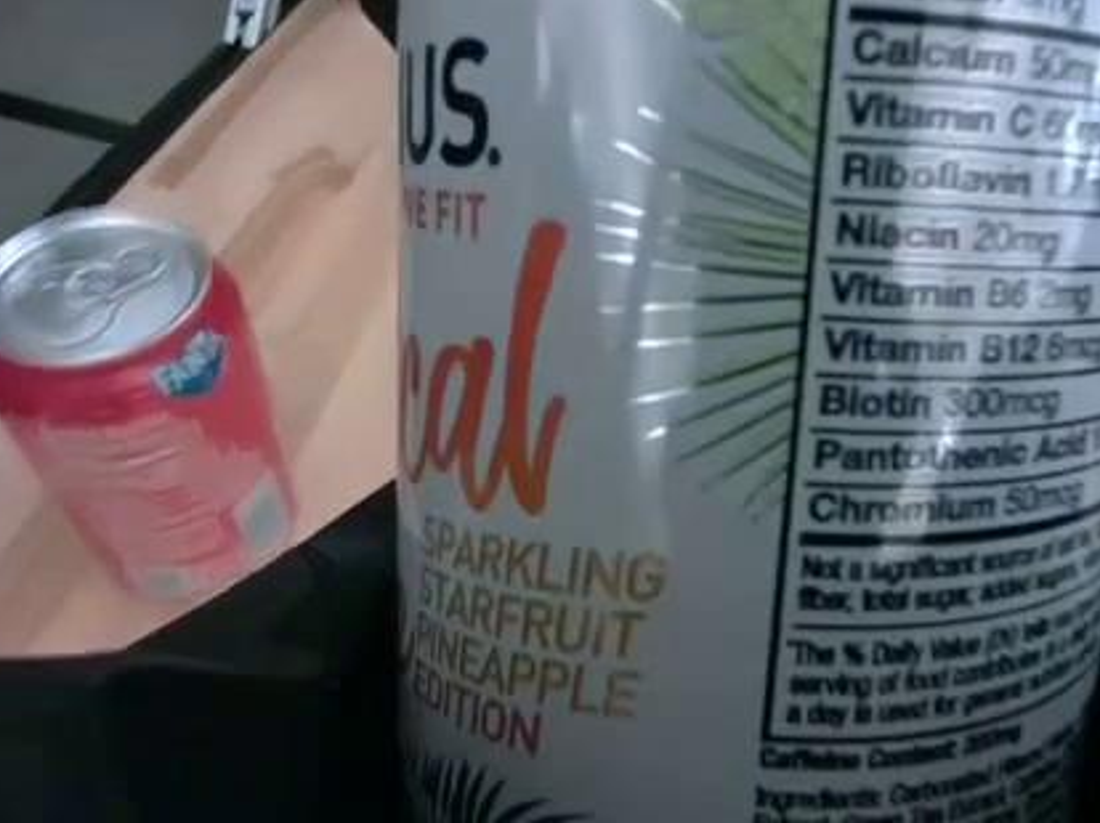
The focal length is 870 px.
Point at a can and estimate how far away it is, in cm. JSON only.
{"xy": [115, 354], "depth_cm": 20.3}
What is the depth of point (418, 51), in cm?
6.1
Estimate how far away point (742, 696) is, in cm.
5.5
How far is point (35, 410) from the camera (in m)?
0.203
